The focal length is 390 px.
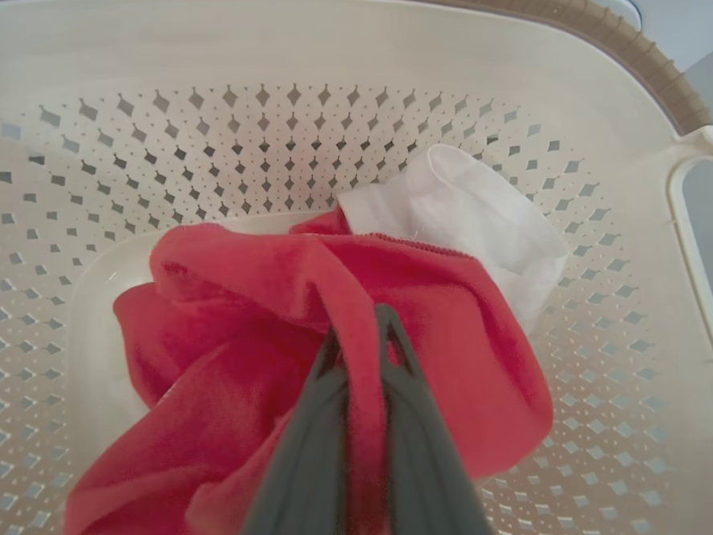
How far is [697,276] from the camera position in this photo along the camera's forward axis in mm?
149

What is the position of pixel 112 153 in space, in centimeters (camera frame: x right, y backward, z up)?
(-11.1, -17.8, 5.2)

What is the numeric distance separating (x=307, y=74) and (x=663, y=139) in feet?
0.488

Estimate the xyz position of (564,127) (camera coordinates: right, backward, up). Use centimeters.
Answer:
(9.6, -17.5, 6.5)

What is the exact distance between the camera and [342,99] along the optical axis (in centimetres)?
17.6

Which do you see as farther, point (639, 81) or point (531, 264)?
point (531, 264)

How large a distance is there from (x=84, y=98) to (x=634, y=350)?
25.5 centimetres

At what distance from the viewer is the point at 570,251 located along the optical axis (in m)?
0.200

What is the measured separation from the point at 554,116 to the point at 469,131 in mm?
39

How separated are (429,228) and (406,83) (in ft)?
0.234

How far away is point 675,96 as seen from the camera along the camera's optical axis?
144 millimetres

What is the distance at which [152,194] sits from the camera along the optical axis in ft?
0.675

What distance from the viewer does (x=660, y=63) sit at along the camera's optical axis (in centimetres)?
14.1

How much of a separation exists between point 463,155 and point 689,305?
0.118 meters

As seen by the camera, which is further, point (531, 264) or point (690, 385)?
point (531, 264)

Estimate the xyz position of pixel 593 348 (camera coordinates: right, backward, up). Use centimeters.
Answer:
(11.9, -18.7, -4.0)

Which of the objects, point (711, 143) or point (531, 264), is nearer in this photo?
point (711, 143)

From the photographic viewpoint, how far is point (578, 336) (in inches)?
7.69

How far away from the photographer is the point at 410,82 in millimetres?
169

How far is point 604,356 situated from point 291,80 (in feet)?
0.629

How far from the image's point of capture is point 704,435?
0.139 metres
